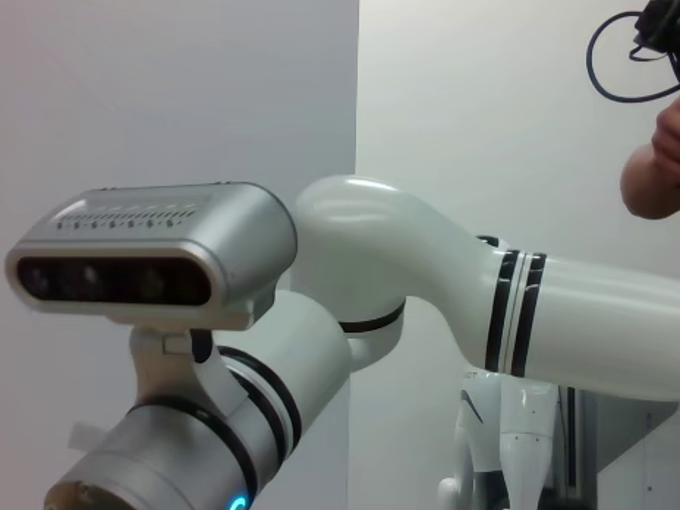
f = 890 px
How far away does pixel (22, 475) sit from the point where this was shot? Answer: Somewhere near 0.676 m.
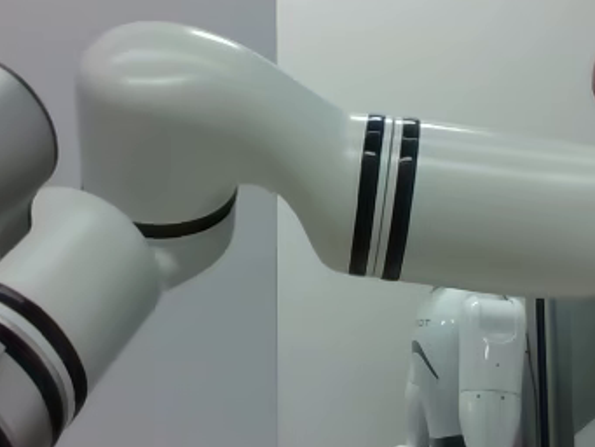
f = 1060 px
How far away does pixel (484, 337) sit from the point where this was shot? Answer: Somewhere near 1.915 m.
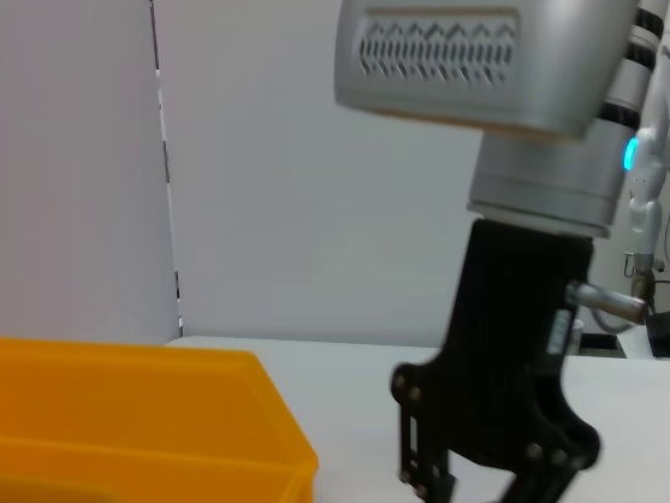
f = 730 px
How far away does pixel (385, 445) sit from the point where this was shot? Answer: Somewhere near 0.537 m.
